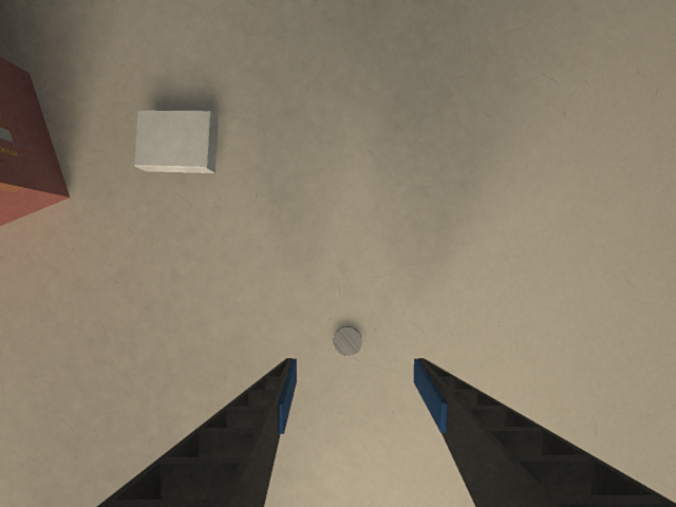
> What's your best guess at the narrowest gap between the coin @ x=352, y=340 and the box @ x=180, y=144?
~135 mm
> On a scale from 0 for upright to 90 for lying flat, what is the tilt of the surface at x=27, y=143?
~0 degrees
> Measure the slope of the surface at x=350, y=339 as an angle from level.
~0 degrees
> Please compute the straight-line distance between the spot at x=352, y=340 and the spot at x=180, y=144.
~170 mm
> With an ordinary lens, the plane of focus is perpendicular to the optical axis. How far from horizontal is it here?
~4 degrees
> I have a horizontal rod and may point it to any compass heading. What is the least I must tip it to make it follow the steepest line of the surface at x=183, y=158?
~0 degrees
